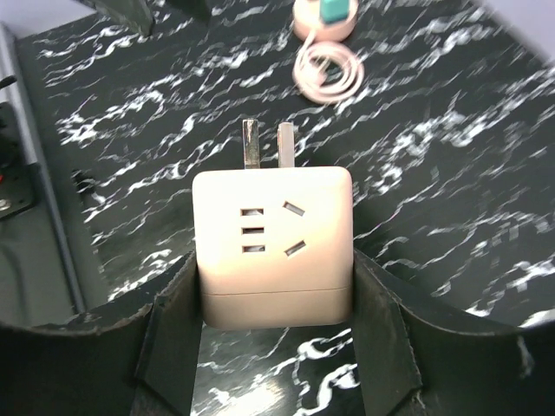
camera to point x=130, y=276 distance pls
Around 40.8 cm.
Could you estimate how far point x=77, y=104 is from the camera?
Close to 51.9 cm.
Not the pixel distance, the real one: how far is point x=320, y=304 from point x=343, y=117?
roughly 40.8 cm
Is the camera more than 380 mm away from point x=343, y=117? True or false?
true
